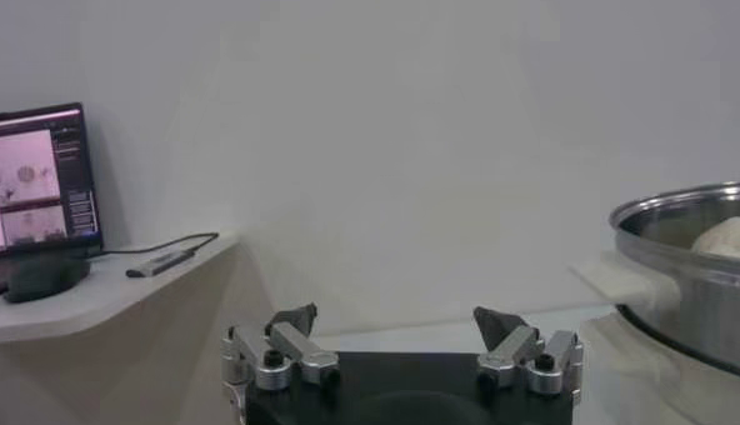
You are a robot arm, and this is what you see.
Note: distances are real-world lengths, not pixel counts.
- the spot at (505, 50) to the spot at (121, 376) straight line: 35 in
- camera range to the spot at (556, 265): 26 in
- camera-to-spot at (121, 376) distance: 31 in
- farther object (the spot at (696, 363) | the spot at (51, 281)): the spot at (51, 281)
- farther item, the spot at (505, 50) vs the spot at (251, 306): the spot at (251, 306)
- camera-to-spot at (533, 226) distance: 26 in
